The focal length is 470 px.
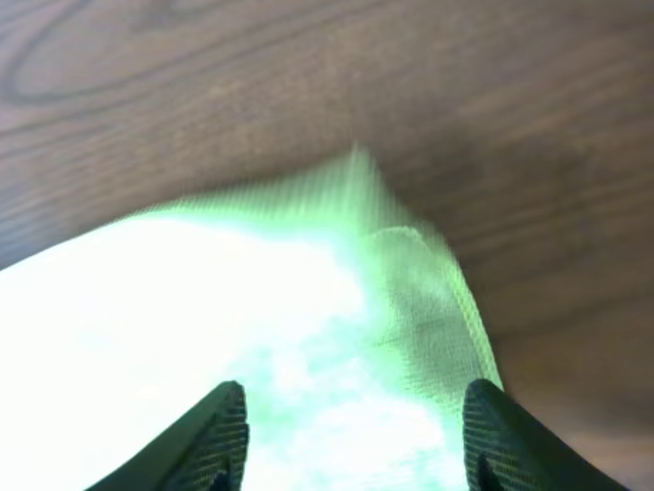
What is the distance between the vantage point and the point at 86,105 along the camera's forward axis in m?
0.248

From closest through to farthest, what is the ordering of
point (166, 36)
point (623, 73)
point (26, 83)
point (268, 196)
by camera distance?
point (623, 73), point (268, 196), point (166, 36), point (26, 83)

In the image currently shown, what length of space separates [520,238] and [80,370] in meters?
0.184

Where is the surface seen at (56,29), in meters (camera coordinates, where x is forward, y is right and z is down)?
(0.274, -0.156, -0.125)

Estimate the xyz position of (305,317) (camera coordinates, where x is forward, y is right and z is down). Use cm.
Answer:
(16.7, -0.7, 2.6)

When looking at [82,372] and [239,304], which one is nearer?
[239,304]

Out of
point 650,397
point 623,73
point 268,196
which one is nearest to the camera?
point 650,397

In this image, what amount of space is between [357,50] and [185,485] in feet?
0.572

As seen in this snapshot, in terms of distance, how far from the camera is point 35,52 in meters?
0.276

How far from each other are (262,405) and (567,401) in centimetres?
10.1

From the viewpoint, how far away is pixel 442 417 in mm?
145

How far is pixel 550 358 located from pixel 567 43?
11.2 cm

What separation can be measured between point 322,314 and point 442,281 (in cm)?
4.3

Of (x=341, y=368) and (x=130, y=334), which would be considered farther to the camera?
(x=130, y=334)

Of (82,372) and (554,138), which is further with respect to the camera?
(82,372)

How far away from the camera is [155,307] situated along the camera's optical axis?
0.194 m

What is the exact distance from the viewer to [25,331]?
8.51 inches

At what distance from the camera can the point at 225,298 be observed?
0.182 m

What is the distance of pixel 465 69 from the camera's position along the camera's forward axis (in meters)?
0.175

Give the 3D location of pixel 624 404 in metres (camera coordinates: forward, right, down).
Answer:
(0.131, 0.088, 0.047)

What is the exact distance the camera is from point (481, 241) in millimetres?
157

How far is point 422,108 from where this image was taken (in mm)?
177

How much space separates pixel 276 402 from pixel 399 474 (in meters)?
0.048
